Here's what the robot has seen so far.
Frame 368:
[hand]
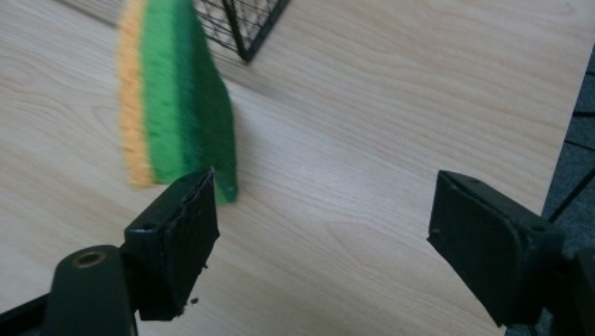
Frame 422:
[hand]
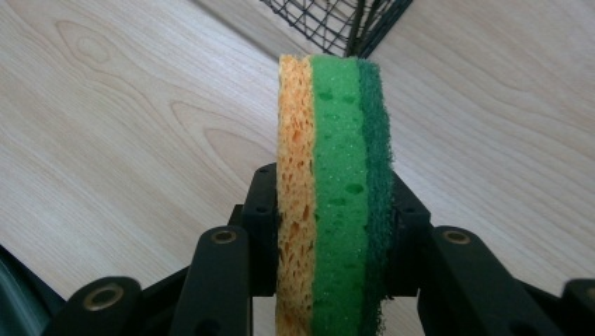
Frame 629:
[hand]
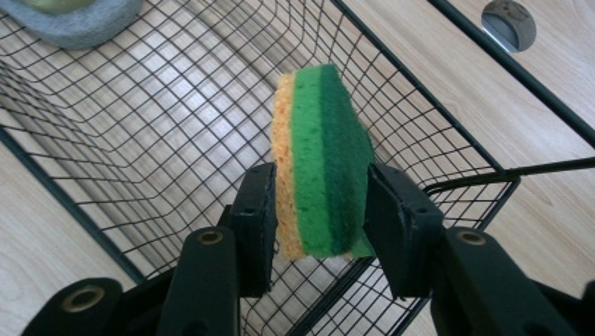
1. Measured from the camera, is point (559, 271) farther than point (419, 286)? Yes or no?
yes
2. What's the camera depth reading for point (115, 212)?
185 millimetres
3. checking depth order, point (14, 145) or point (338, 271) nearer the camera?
point (14, 145)
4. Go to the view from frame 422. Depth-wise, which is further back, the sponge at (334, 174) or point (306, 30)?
point (306, 30)
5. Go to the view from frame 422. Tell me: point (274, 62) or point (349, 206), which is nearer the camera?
point (349, 206)
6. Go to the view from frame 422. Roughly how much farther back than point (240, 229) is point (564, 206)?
96 millimetres
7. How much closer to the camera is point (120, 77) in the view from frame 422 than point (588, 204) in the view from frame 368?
669 millimetres
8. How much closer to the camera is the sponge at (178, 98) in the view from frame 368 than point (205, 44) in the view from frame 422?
89 millimetres
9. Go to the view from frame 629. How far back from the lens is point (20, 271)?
174 millimetres
